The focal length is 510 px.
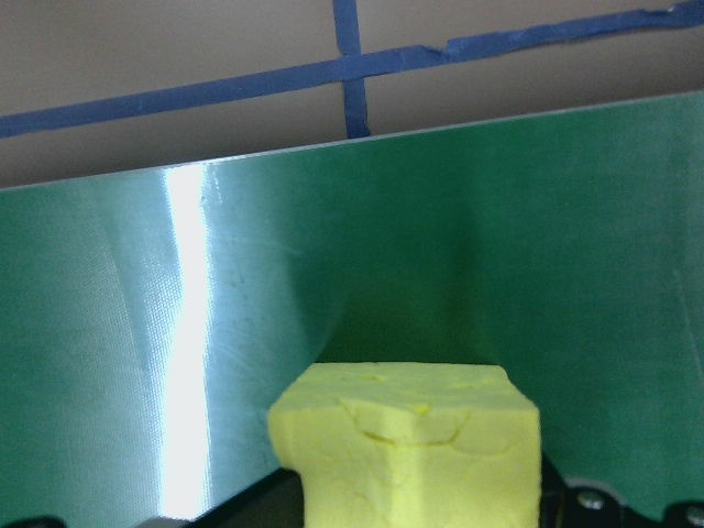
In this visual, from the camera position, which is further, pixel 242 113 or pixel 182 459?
pixel 242 113

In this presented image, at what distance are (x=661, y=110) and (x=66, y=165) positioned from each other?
24.7 centimetres

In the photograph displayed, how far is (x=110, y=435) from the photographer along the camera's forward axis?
0.609 feet

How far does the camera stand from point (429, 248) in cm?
16.2

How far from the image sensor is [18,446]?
0.190 meters

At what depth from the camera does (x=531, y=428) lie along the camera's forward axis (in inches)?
4.59

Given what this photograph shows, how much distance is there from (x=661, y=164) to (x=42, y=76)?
0.262 m

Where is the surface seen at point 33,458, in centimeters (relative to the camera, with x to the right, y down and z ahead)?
(-12.1, 7.3, 18.9)

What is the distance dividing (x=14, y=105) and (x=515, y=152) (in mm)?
234

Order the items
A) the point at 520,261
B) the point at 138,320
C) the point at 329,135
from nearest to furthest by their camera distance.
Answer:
the point at 520,261 < the point at 138,320 < the point at 329,135

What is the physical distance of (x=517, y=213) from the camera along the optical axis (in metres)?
0.157

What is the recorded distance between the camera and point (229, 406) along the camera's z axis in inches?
7.04

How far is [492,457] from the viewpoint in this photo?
117 mm

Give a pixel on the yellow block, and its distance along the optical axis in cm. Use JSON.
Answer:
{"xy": [406, 447], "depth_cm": 12.0}

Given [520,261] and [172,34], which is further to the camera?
[172,34]

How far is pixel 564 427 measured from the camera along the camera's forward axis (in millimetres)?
162

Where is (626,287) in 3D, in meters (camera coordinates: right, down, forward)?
(0.083, 0.007, 0.155)

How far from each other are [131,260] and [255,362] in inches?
2.19
